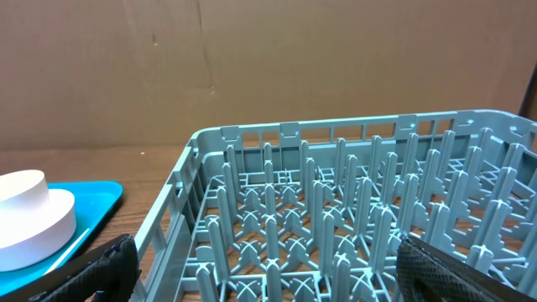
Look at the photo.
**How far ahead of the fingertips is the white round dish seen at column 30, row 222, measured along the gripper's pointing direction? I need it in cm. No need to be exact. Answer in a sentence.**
Along where the gripper points, the separation between its tips and the white round dish seen at column 30, row 222 is 18 centimeters.

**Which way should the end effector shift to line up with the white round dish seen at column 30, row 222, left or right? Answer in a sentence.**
Horizontally, the white round dish seen at column 30, row 222 is offset from the gripper to the left.

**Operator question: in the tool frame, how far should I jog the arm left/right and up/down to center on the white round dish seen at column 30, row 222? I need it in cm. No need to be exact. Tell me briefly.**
The gripper should go 28 centimeters left and 14 centimeters down.

